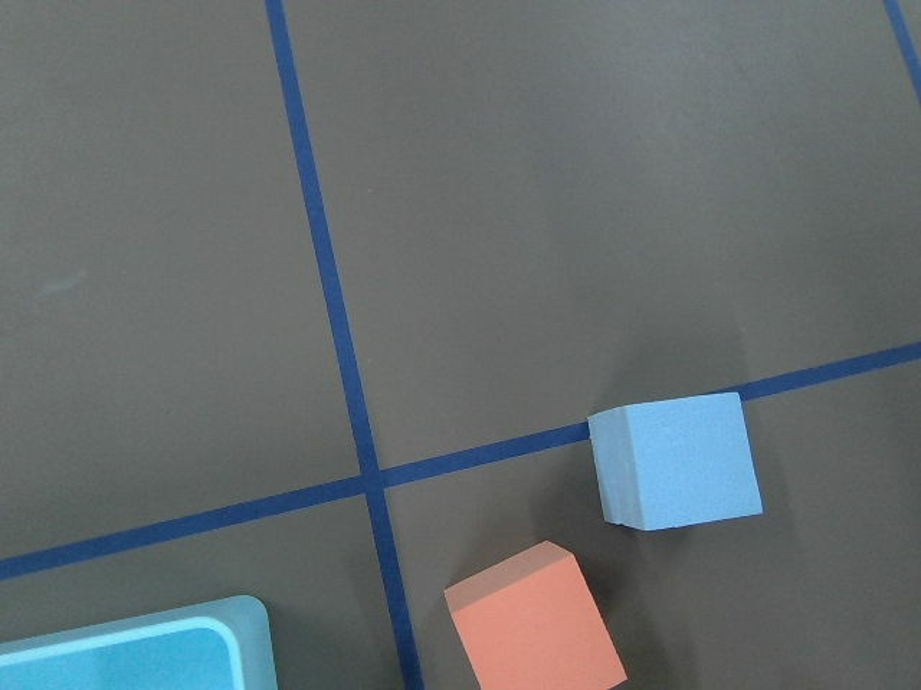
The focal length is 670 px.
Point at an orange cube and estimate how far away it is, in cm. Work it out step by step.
Pixel: (528, 624)
Opposite edges: (471, 661), (596, 607)
Apparent size = √((596 - 471)² + (661 - 607)²) = 136 px
Actual size ≈ 6.2 cm
Distance = focal length × actual size / apparent size = 670 × 6.2 / 136 = 30.5 cm
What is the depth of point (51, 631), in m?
0.334
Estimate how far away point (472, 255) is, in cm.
38.8
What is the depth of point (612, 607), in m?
0.364
